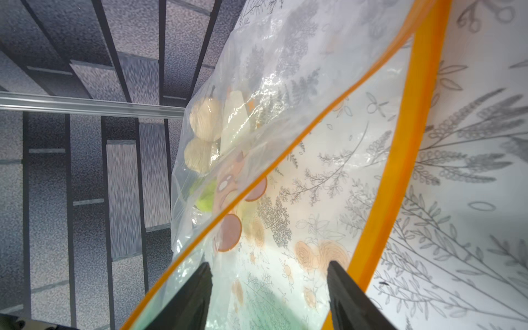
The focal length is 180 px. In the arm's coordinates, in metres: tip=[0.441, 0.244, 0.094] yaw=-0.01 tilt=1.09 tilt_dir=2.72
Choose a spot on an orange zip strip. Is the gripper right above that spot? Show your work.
Orange zip strip: at (395, 45)
Spot straight below the gripper: (361, 236)
Offset right in the picture ≈ 0.013 m
Offset up in the picture ≈ 0.118 m
Picture right, in the arm's axes = (cos(yaw), sin(yaw)) = (cos(-0.01), sin(-0.01)) = (1.000, -0.010)
Picture up, in the arm's axes = (-sin(yaw), cos(yaw)) = (0.010, 1.000)
Move = offset right × picture right + offset up × picture up = 0.013 × (1.000, -0.010) + 0.118 × (0.010, 1.000) = (0.014, 0.118) m
New position = tip + move = (0.441, 0.244) + (0.014, 0.118) = (0.455, 0.362) m
Distance to move = √(0.014² + 0.118²) = 0.119 m
Lined up (within 0.02 m)? 0.119 ≥ 0.02, so no
